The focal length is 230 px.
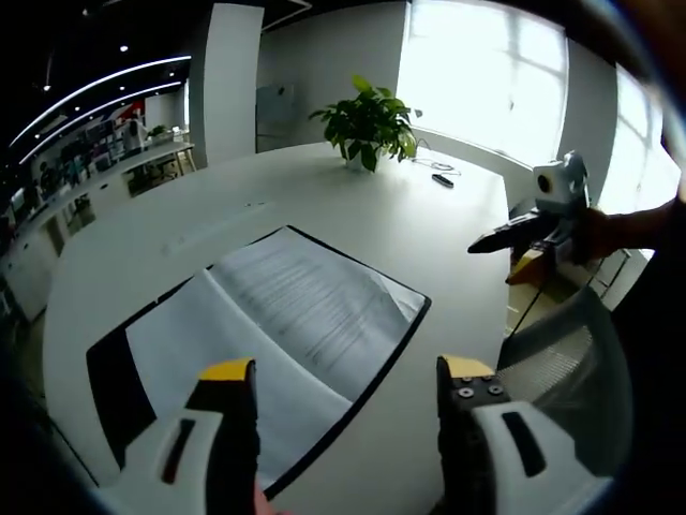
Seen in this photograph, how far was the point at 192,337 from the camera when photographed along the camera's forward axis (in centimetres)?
22.9

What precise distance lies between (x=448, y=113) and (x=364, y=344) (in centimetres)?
240.7

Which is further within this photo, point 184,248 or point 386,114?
point 386,114

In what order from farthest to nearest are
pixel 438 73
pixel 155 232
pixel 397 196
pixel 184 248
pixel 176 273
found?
pixel 438 73 → pixel 397 196 → pixel 155 232 → pixel 184 248 → pixel 176 273

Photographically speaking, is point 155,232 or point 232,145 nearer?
point 155,232

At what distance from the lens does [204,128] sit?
1.895 m

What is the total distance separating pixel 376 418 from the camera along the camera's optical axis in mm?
188

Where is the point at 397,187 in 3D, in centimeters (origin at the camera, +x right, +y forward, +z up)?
(17.3, 72.5, 23.9)

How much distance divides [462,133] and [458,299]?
221.0 cm

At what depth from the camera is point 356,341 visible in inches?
9.90

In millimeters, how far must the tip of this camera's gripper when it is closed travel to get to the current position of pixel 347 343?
140

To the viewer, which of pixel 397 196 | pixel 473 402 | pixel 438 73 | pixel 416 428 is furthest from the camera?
pixel 438 73

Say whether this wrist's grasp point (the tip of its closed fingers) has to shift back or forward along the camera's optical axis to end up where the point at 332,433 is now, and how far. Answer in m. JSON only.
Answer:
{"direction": "forward", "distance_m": 0.056}

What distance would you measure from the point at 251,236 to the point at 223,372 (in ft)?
1.245

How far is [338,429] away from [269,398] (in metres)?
0.076

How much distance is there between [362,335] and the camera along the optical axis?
0.260 m

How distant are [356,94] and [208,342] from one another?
2776 millimetres

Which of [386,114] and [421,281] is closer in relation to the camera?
[421,281]

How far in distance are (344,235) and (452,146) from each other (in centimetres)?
206.9

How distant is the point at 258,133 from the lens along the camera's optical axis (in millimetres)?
3145

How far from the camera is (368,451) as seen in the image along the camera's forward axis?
158mm

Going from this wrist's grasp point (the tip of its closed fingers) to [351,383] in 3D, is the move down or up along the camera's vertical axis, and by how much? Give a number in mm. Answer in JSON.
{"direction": "down", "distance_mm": 73}

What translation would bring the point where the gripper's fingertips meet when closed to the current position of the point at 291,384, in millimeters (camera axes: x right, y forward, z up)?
(-60, 88, -73)

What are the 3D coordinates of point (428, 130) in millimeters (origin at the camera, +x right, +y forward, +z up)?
(839, 1933, 1299)

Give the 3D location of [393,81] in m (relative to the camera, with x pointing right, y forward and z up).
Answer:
(0.522, 1.861, 1.918)

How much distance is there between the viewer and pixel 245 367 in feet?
0.296

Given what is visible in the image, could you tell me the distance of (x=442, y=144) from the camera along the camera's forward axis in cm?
191.9
